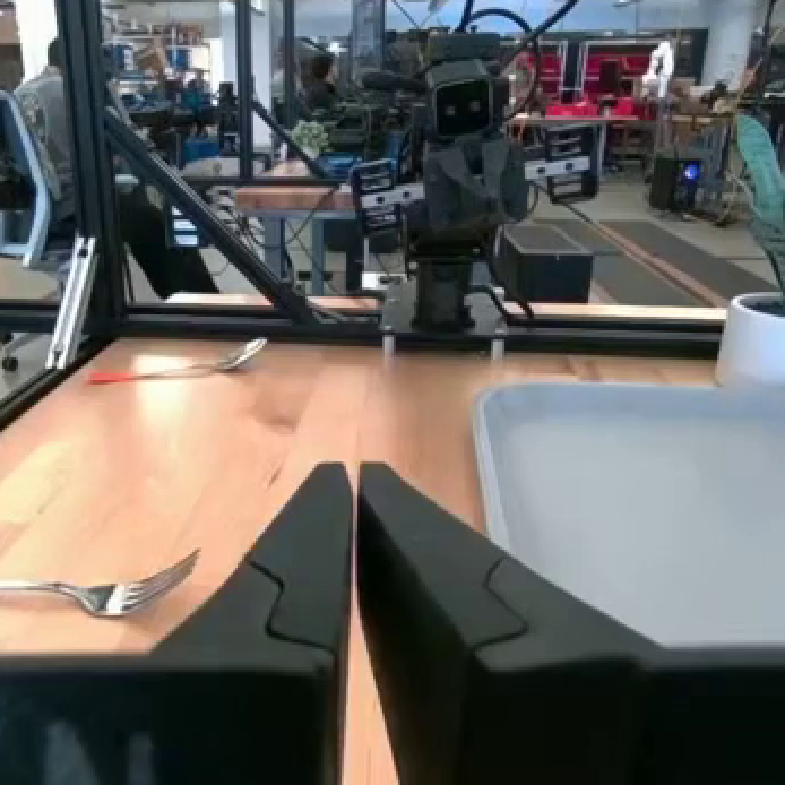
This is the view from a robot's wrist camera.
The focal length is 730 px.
vertical offset, wrist-cam image, gripper line to the large grey rectangular plastic tray @ (752, 516)
A: down 0.18 metres B: up 0.18 metres
Answer: A
vertical offset, wrist-cam image, gripper line to the fork @ (107, 600)
A: down 0.18 metres B: up 0.18 metres
Answer: A
Tell me the sideways distance I'd have to cover to line up with the large grey rectangular plastic tray @ (752, 516).
A: right 0.28 metres B: left 0.28 metres
Answer: A
In the approach direction, what's the distance between the fingertips and the fork @ (107, 600)?
A: 0.15 metres B: 0.10 metres C: 0.22 metres
Answer: C
The gripper must shift which way to line up with the fork @ (107, 600), left or right?
A: right B: left
Answer: B
How much further along its pointing direction must the tool tip go to reach the level of the large grey rectangular plastic tray @ (752, 516)?
A: 0.16 metres B: 0.30 metres
Answer: B
